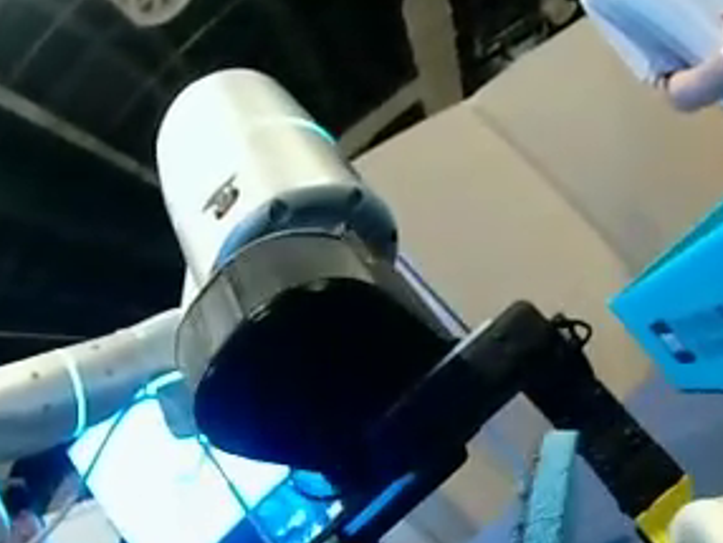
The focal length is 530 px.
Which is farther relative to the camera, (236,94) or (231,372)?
(236,94)

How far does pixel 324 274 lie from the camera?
0.139m

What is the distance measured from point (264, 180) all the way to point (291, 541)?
2189 millimetres

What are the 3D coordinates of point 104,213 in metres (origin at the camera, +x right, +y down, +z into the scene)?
(-2.282, -0.640, 4.309)

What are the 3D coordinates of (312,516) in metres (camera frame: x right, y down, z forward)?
(-0.255, 1.014, 2.116)

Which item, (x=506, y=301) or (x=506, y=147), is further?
(x=506, y=147)

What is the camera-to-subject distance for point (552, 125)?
2048 millimetres

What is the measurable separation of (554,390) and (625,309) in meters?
0.441

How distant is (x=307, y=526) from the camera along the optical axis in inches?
82.50

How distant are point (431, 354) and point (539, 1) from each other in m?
5.709

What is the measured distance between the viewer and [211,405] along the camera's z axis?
137 mm

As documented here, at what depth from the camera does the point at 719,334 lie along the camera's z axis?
35.9 centimetres

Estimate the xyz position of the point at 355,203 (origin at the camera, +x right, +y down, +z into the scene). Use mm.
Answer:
(-4, -29, 228)

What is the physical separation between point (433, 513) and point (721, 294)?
5.675 ft

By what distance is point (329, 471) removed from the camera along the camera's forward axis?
17.8 cm

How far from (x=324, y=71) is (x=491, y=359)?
4854 millimetres

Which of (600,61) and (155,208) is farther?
(155,208)

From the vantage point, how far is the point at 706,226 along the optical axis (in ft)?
1.920

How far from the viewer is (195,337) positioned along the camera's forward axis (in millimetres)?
141

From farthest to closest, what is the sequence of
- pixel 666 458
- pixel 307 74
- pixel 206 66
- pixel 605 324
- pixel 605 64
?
pixel 307 74 > pixel 206 66 > pixel 605 64 > pixel 605 324 > pixel 666 458

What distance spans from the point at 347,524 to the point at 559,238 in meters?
1.884

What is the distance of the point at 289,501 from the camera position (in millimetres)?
2114

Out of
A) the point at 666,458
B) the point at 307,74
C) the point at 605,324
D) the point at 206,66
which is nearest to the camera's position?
the point at 666,458
